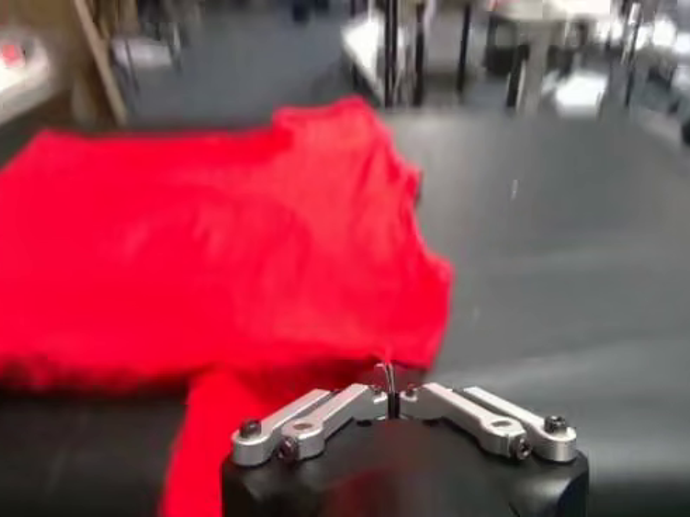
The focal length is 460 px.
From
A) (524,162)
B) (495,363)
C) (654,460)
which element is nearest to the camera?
(654,460)

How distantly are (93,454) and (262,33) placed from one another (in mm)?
5458

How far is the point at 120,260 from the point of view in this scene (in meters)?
0.432

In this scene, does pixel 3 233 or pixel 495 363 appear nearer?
pixel 495 363

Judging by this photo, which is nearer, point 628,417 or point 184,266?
point 628,417

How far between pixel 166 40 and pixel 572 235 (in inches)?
202.59

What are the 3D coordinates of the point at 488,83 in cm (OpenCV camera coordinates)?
(106.6, -129.5, 339.9)

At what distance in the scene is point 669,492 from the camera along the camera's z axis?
24.6 cm

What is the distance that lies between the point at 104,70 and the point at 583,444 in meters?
1.240

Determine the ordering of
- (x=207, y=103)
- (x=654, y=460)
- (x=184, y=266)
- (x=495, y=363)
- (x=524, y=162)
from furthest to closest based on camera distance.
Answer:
(x=207, y=103), (x=524, y=162), (x=184, y=266), (x=495, y=363), (x=654, y=460)

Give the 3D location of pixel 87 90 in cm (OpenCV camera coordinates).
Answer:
(-69.1, -45.1, 127.7)

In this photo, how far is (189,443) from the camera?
0.922ft

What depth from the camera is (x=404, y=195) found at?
1.654 feet

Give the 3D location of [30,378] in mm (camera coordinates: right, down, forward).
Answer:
(-220, 84, 330)

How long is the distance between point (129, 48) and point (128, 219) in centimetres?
488.0

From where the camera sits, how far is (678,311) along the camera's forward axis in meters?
0.355

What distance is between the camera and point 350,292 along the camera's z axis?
0.390 metres

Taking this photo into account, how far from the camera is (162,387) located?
0.325 metres

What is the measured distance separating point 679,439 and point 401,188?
0.339 meters

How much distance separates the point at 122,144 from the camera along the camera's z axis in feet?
2.172

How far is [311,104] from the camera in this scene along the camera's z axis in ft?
10.602

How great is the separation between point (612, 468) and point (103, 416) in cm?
32.0

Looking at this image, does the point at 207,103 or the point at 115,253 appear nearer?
the point at 115,253
